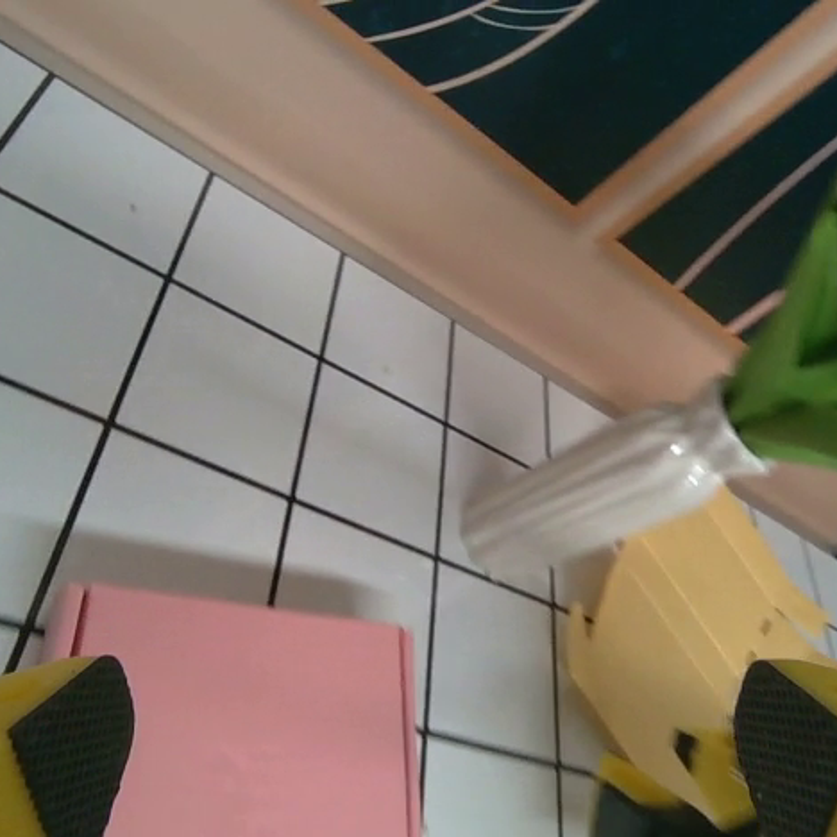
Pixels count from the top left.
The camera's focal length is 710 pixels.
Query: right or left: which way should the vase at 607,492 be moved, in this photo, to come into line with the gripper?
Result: left
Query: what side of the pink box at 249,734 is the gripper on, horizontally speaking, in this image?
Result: right
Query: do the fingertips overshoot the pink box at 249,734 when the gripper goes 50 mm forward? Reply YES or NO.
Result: NO
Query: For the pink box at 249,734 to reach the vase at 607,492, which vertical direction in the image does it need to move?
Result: up
